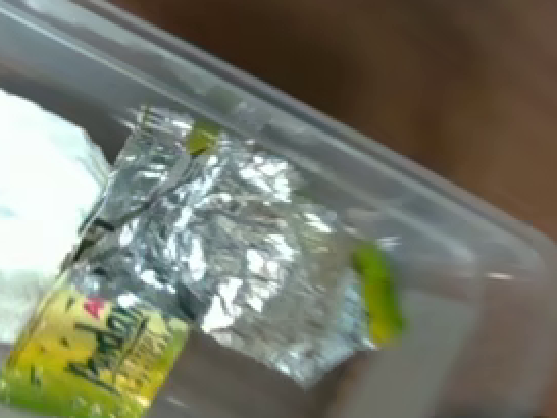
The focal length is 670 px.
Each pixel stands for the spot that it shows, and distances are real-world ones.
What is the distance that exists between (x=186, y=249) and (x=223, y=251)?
0.013 meters

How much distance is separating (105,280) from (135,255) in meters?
0.014

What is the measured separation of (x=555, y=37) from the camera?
0.997 feet

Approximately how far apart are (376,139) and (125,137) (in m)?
0.103

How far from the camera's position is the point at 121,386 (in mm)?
245

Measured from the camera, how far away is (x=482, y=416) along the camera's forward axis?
28.8 centimetres

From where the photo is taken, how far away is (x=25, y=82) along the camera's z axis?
0.252 m

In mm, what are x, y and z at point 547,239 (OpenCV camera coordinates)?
(115, 14, 299)

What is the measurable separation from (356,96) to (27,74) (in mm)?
132

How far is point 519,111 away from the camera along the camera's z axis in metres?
0.299

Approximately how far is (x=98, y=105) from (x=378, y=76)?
4.55 inches

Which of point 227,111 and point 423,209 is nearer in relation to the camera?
point 227,111

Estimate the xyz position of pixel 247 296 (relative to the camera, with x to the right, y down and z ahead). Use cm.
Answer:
(-1.2, 3.2, 24.0)

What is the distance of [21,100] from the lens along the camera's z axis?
236 millimetres

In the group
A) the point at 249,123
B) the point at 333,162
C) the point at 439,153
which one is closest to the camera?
the point at 249,123

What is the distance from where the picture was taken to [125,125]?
0.258 metres

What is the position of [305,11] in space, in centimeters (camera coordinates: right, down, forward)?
(1.0, -8.1, 28.1)

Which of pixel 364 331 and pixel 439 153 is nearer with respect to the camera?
pixel 364 331

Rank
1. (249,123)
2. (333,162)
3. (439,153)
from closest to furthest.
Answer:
(249,123), (333,162), (439,153)

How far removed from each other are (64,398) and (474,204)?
18.7 cm

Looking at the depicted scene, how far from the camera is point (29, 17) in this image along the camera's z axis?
25.3 centimetres

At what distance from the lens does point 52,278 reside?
22.9 cm

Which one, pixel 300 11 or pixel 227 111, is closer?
pixel 227 111
